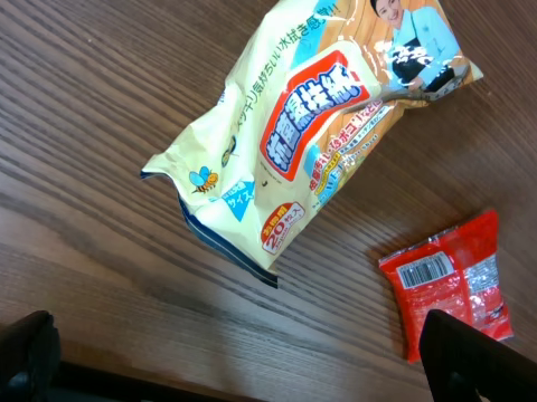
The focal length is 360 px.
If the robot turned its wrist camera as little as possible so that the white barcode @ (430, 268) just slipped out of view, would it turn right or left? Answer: left
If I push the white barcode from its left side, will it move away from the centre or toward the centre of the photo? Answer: away from the centre
